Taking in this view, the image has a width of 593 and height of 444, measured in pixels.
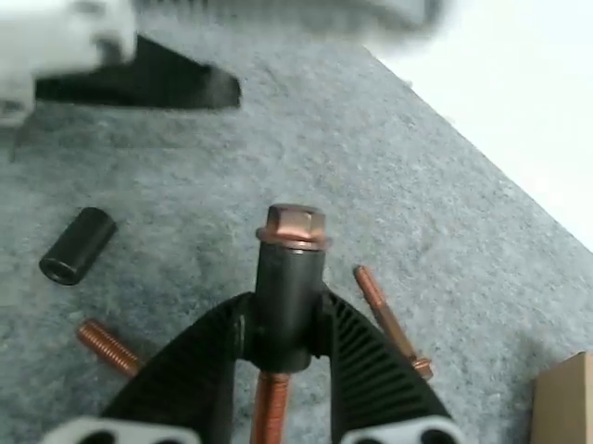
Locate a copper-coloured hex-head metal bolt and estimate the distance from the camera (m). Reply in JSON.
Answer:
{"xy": [295, 225], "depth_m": 0.120}

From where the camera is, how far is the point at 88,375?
0.542 ft

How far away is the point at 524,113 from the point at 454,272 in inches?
8.12

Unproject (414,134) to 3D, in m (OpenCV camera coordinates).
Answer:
(0.104, -0.085, 0.405)

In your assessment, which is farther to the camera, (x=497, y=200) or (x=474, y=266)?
(x=497, y=200)

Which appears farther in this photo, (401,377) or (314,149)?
(314,149)

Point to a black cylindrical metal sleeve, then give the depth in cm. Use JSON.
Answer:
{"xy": [289, 272], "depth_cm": 11.8}

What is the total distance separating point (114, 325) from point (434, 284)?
0.197 metres

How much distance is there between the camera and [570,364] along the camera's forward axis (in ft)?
0.802

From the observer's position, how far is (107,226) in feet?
0.649

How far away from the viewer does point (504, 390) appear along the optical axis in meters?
0.251

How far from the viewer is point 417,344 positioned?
245 millimetres

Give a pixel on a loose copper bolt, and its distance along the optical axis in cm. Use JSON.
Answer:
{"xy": [107, 347], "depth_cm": 17.0}

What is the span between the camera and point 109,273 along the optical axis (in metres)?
0.194

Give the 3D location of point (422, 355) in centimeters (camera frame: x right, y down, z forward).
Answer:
(6.6, 7.7, 24.1)

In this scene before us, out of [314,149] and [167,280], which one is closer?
[167,280]

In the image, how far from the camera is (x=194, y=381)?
87 millimetres

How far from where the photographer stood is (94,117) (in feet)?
0.817

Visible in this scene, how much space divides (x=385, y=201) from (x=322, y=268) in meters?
0.204

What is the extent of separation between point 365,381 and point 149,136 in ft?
0.717

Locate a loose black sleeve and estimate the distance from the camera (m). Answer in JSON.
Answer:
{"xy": [77, 244], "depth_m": 0.184}
